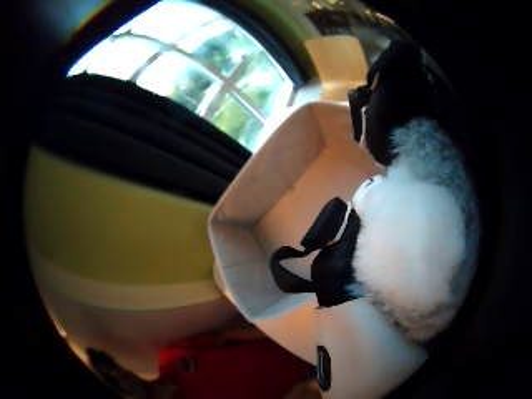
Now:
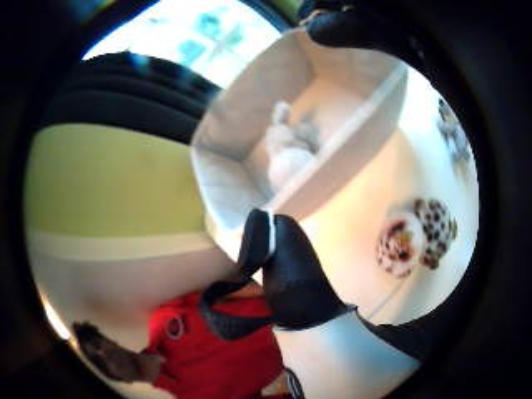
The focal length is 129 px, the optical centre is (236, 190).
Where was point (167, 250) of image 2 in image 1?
[180, 300]
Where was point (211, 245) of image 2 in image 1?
[219, 295]
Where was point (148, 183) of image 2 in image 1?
[164, 240]
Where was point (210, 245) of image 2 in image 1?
[217, 295]
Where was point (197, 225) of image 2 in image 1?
[207, 275]
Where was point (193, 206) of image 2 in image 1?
[204, 259]
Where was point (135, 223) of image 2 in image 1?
[149, 274]
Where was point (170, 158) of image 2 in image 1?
[185, 218]
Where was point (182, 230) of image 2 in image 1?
[192, 279]
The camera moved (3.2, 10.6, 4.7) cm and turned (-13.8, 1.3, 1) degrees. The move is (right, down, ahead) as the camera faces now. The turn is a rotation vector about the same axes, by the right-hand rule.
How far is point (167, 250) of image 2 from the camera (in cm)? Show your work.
In image 1: (180, 300)
Lens distortion: too large to triangulate
Depth ≈ 38.2 cm
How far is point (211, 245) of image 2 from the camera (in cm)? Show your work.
In image 1: (219, 295)
Lens distortion: too large to triangulate
Depth ≈ 49.0 cm
